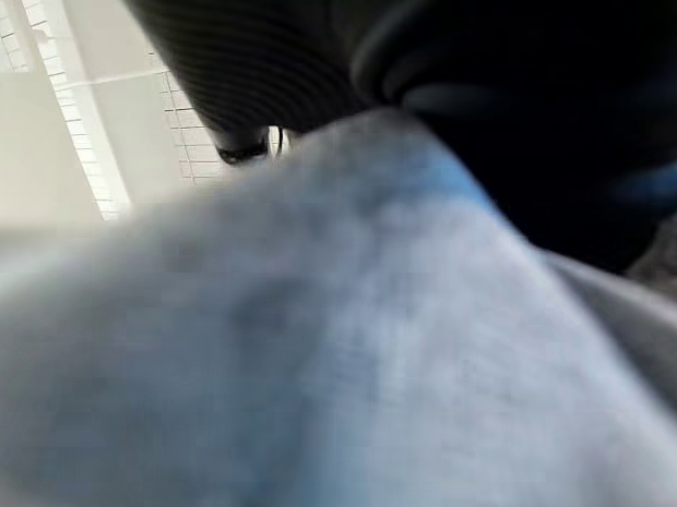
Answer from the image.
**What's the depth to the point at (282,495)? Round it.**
6 centimeters

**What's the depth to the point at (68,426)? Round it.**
6 centimeters

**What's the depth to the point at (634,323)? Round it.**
6 centimeters

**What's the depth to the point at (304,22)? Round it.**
7 centimeters

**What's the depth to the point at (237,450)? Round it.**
6 centimeters

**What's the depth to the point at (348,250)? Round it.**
7 centimeters

